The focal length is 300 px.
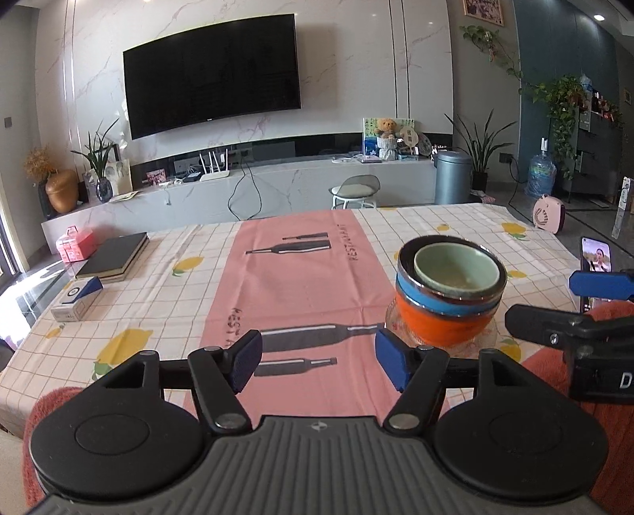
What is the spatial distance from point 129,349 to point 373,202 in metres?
1.484

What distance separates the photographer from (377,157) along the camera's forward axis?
1902 millimetres

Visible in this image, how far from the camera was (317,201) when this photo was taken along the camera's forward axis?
6.096 ft

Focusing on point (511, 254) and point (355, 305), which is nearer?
point (355, 305)

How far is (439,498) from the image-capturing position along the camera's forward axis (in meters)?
0.036

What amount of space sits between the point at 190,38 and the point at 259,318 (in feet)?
6.309

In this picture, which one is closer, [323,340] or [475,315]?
[475,315]

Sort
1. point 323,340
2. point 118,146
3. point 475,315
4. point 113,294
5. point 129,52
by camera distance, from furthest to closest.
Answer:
point 118,146
point 129,52
point 113,294
point 323,340
point 475,315

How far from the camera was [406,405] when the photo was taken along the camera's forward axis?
0.066 m

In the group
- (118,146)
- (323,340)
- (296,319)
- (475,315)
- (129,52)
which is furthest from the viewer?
(118,146)

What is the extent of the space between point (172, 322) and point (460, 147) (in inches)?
91.18

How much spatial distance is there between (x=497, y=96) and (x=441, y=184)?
43.95 inches

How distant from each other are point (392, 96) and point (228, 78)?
3.642 feet

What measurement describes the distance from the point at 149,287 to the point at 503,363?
56.9 centimetres

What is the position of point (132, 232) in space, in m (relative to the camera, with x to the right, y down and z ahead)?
(-1.292, -0.227, 1.771)

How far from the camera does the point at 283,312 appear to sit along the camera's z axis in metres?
0.419

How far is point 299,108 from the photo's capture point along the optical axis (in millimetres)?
1701

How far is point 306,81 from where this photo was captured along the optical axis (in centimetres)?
168.9

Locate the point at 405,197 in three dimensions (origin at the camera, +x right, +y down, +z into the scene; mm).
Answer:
(595, -454, 1902)

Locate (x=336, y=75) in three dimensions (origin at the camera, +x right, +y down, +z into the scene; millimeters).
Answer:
(127, -1265, 1686)

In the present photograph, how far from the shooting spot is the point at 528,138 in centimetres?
197.6

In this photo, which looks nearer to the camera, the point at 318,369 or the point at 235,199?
the point at 318,369

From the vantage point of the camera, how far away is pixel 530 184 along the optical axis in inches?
81.73
